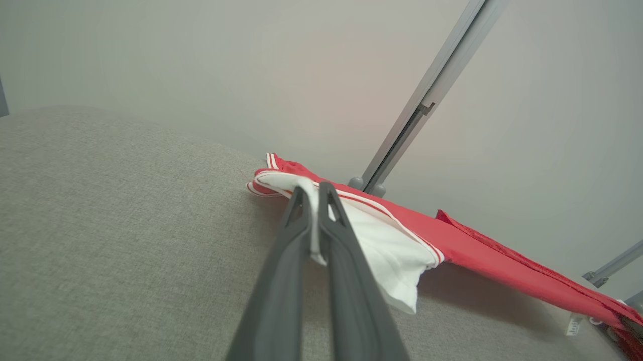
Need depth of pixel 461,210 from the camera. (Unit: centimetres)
79.0

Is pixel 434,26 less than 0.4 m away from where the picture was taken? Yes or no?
no

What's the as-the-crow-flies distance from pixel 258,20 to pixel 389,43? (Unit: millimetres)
282

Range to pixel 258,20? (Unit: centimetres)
51.3

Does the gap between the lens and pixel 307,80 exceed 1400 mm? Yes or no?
no

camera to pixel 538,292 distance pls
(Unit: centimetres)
23.1

